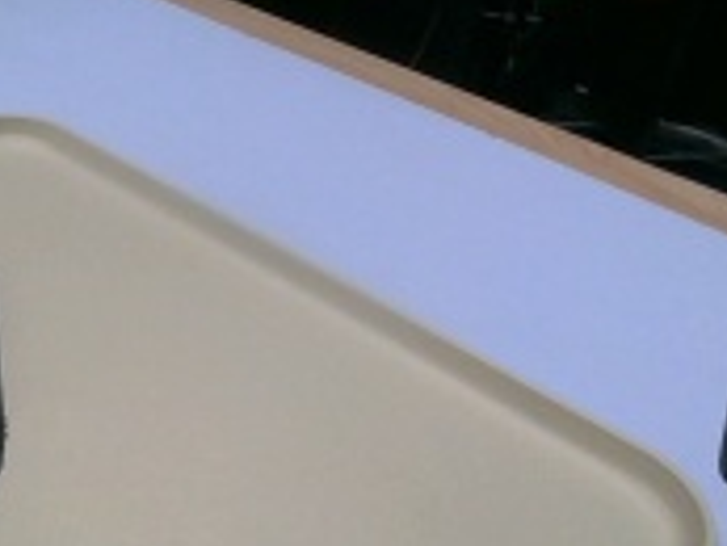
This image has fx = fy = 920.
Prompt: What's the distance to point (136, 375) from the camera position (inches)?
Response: About 12.7 inches.

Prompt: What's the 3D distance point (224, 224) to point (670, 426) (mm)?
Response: About 199 millimetres.

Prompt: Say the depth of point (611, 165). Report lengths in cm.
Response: About 58.8 centimetres.

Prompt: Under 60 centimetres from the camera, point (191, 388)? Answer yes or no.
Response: Yes.

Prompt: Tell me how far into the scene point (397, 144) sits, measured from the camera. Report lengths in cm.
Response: About 53.0 centimetres.

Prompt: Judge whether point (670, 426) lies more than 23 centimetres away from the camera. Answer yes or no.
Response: Yes.

